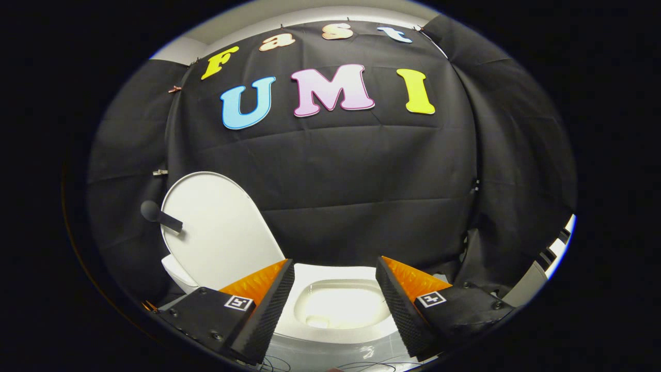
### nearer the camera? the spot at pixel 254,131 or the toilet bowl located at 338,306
The toilet bowl located at 338,306.

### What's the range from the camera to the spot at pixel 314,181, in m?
About 0.741m.

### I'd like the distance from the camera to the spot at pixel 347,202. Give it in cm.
About 75.7cm.

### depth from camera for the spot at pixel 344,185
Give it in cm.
About 74.2cm.

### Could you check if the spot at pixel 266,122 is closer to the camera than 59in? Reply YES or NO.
YES.

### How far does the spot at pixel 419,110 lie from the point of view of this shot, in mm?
About 651mm.

